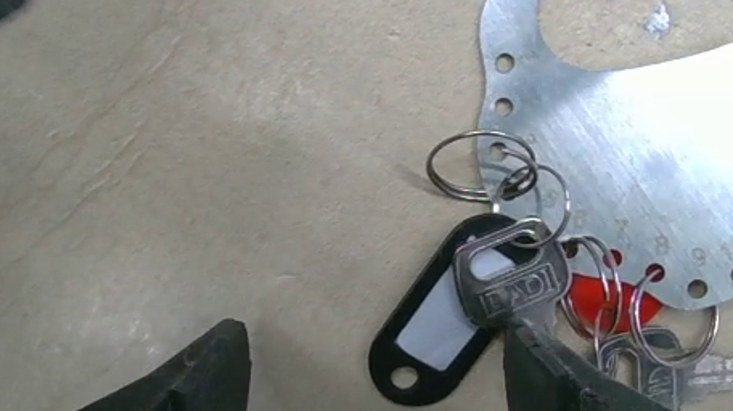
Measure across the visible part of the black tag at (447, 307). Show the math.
True size ≈ 2.2 cm
Opposite edges: (413, 283), (490, 338)
Size in pixels = √((490 − 413)² + (338 − 283)²) = 95 px
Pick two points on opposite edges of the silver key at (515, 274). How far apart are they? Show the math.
True size ≈ 2.6 cm
Opposite edges: (455, 274), (569, 274)
Size in pixels = 569 − 455 = 114 px
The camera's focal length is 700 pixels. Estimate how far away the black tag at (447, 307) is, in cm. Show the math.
Depth = focal length × true size ÷ size in pixels = 700 × 2.2 ÷ 95 = 16.2 cm
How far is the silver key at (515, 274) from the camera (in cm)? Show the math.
Depth = focal length × true size ÷ size in pixels = 700 × 2.6 ÷ 114 = 16.0 cm
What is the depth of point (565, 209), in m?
0.155
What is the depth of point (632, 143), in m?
0.153
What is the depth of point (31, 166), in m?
0.157
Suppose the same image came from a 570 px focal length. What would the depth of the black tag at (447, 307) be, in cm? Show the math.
Depth = focal length × true size ÷ size in pixels = 570 × 2.2 ÷ 95 = 13.2 cm
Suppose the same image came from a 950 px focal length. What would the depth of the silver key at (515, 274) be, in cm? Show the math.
Depth = focal length × true size ÷ size in pixels = 950 × 2.6 ÷ 114 = 21.7 cm
